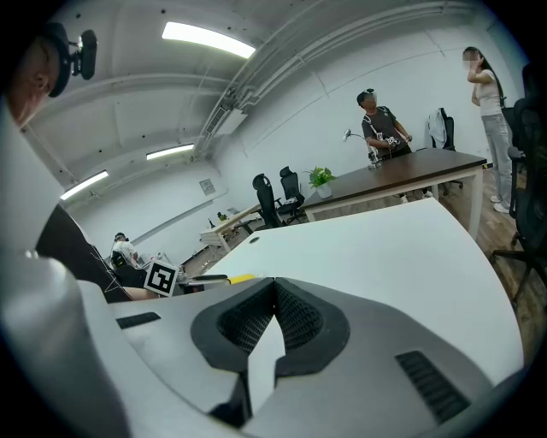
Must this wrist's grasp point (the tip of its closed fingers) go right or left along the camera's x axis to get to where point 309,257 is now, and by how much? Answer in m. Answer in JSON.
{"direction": "right", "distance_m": 0.113}

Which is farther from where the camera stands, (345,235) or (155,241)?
(155,241)

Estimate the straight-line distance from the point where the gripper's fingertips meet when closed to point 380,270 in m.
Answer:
0.254

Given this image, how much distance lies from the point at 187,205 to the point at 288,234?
4.467m

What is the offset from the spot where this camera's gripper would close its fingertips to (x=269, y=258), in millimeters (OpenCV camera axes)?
(-9, 106, 354)

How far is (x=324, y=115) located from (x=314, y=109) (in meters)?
0.238

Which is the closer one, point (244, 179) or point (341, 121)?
point (341, 121)

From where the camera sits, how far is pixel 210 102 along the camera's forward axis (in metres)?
2.308

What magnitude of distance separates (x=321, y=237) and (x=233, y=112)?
3269 millimetres

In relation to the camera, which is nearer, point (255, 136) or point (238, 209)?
point (255, 136)

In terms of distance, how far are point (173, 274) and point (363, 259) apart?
0.425 metres

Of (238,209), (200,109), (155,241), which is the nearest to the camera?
(200,109)

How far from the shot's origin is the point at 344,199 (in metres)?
0.719

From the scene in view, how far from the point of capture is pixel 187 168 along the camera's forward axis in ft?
13.055

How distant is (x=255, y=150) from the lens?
3351 mm

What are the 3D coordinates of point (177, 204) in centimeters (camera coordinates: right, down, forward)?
(-317.4, -37.9, 364.6)

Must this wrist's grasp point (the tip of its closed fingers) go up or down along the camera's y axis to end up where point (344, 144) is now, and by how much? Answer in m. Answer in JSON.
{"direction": "up", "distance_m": 1.401}

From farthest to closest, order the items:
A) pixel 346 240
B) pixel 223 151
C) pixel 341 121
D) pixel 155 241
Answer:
1. pixel 223 151
2. pixel 155 241
3. pixel 341 121
4. pixel 346 240

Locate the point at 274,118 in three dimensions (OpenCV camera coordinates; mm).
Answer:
(15, -2264, 2593)

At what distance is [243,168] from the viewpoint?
3.929m

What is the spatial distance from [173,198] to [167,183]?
1.828 feet

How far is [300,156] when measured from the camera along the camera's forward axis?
8.930ft

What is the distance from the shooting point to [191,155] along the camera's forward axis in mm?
3652

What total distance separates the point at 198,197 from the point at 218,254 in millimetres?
2350

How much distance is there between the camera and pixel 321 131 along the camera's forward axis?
2.201 m

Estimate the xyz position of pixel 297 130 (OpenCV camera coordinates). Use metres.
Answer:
(0.511, -1.833, 2.460)

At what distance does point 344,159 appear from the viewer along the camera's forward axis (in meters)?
2.224
